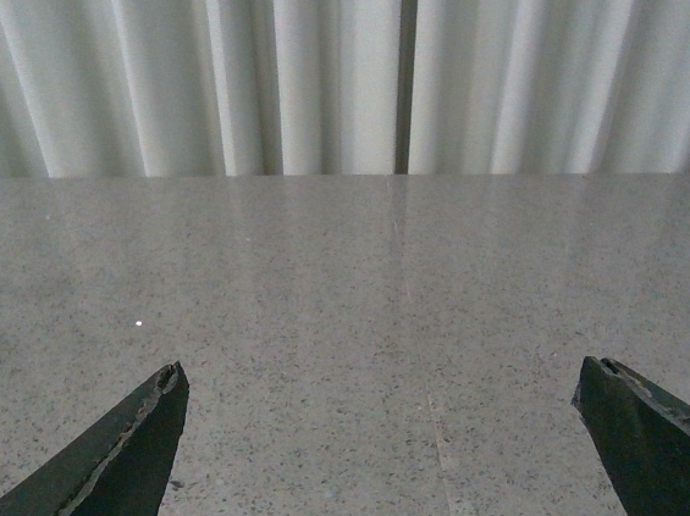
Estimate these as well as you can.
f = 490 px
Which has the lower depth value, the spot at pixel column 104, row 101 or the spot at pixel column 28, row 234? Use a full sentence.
Of the spot at pixel column 104, row 101 and the spot at pixel column 28, row 234, the camera is closer to the spot at pixel column 28, row 234.
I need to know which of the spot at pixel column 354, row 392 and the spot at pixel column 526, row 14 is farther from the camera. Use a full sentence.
Between the spot at pixel column 526, row 14 and the spot at pixel column 354, row 392, the one that lies farther from the camera is the spot at pixel column 526, row 14.
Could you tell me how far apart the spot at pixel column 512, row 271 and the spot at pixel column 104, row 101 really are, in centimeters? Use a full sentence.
The distance of the spot at pixel column 512, row 271 from the spot at pixel column 104, row 101 is about 57.9cm.
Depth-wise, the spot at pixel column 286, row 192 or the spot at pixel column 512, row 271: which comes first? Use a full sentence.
In the comparison between the spot at pixel column 286, row 192 and the spot at pixel column 512, row 271, the closer to the camera is the spot at pixel column 512, row 271.
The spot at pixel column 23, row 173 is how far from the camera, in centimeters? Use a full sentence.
The spot at pixel column 23, row 173 lies at roughly 70.8cm from the camera.
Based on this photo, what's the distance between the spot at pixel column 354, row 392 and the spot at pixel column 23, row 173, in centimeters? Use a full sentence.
The Euclidean distance from the spot at pixel column 354, row 392 to the spot at pixel column 23, row 173 measures 65.9cm.
